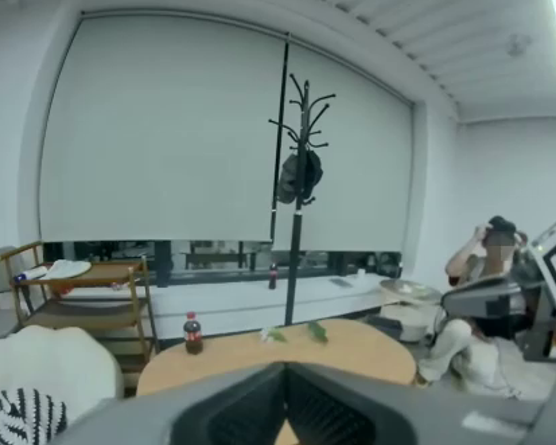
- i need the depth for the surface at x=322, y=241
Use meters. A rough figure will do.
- About 1.82 meters
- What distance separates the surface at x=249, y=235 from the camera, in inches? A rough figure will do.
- About 61 inches
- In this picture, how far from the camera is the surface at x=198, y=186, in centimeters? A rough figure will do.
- About 138 centimeters
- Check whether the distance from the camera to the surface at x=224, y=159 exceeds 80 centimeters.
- Yes
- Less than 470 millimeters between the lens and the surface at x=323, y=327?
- No
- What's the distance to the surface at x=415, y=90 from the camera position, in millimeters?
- About 1997 millimeters
